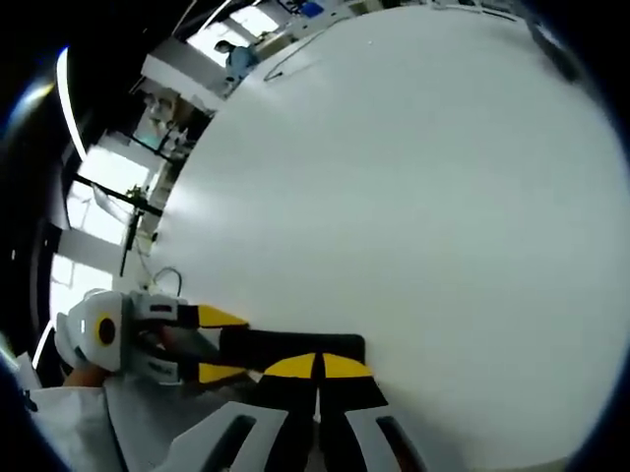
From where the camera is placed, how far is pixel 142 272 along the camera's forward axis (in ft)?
7.827

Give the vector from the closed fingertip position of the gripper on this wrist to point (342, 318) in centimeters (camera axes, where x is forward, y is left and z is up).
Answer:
(1.4, -0.7, 1.1)

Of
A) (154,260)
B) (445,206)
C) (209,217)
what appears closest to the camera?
(445,206)

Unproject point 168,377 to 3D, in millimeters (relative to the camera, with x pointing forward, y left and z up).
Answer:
(124, 128, -107)

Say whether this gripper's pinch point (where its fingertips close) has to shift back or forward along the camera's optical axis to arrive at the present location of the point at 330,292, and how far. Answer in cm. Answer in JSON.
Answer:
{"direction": "forward", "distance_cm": 2.5}

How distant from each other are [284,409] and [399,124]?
0.733ft

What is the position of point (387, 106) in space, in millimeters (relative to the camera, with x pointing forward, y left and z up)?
(172, -76, 158)

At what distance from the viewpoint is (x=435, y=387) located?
0.300 ft

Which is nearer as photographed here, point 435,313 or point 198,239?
point 435,313

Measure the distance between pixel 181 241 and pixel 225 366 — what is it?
34.0 cm

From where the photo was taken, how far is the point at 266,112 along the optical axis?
33.9cm

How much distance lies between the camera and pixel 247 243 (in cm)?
22.8

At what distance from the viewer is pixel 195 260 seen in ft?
1.000

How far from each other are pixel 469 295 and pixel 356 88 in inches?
10.68

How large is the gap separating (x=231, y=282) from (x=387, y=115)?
0.249 metres

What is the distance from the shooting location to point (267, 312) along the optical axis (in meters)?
0.181

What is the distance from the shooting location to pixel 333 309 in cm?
14.7

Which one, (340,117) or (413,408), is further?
(340,117)

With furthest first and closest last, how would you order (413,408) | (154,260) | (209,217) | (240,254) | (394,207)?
(154,260), (209,217), (240,254), (394,207), (413,408)

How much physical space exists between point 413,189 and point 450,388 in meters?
0.138

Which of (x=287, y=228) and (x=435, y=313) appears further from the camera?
(x=287, y=228)

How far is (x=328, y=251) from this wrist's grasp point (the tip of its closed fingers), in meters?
0.068

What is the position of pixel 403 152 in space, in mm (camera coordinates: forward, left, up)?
(149, -72, 85)

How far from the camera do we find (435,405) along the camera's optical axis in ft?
0.284

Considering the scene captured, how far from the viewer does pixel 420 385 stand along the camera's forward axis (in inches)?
3.82

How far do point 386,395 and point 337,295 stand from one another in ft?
0.263

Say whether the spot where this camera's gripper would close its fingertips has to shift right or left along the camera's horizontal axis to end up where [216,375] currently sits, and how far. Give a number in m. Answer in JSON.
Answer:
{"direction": "left", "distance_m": 0.093}
